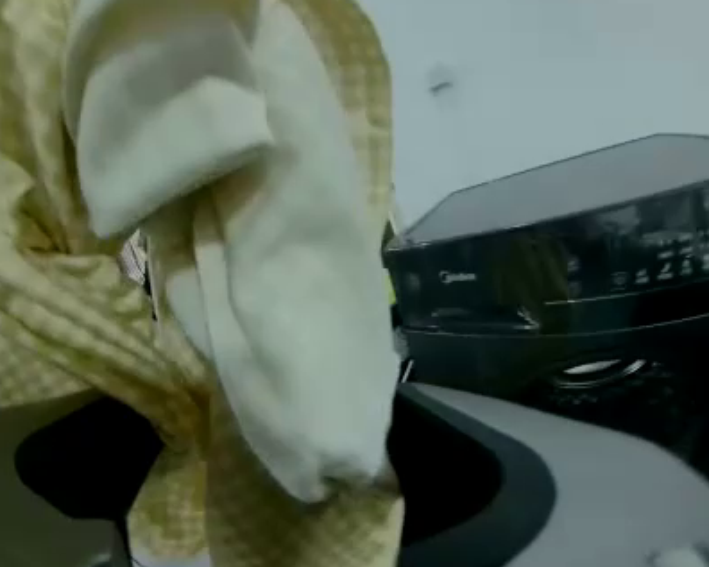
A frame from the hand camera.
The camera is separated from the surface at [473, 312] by 36.4 cm.
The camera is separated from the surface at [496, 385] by 39.2 cm.
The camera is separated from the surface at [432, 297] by 39.2 cm.
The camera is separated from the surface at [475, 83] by 78.0 cm.
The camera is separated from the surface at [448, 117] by 87.9 cm.
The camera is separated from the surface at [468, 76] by 77.7 cm.
